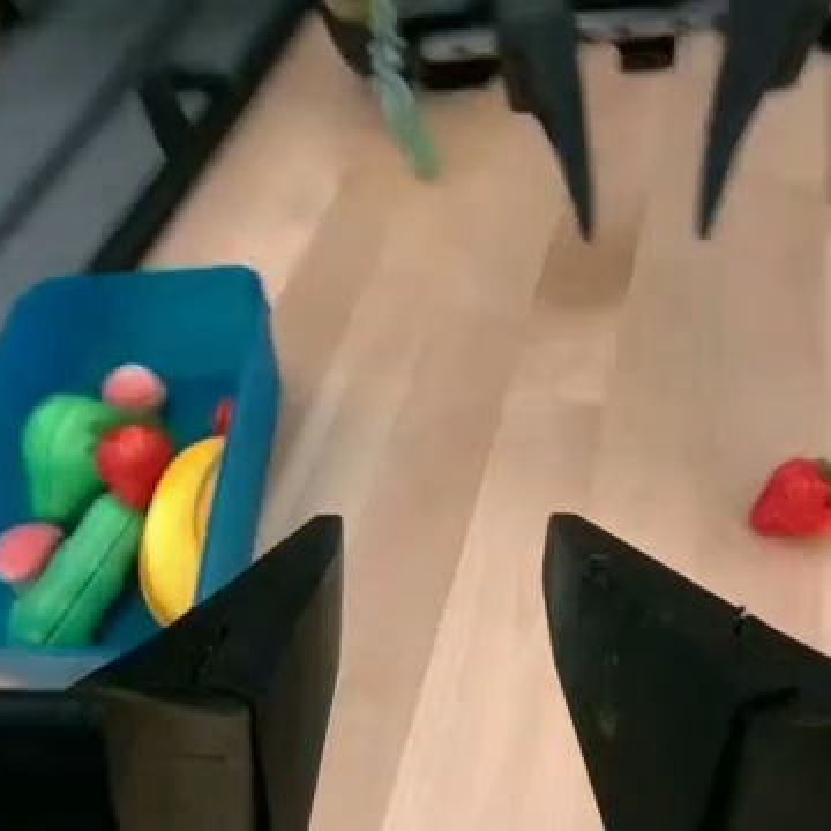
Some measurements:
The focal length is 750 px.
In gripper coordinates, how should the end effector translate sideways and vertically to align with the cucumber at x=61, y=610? The sideways and vertical offset from the gripper's axis to the cucumber at x=61, y=610 is 0.134m to the left and 0.118m down.
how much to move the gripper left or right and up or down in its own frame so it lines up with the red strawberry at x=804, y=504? Aligning the claw with the red strawberry at x=804, y=504 in the gripper's frame takes 0.160m to the right and 0.074m down.
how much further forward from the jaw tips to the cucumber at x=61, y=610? Estimated 0.159m.
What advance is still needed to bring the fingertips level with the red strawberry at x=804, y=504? The red strawberry at x=804, y=504 is 0.166m ahead.
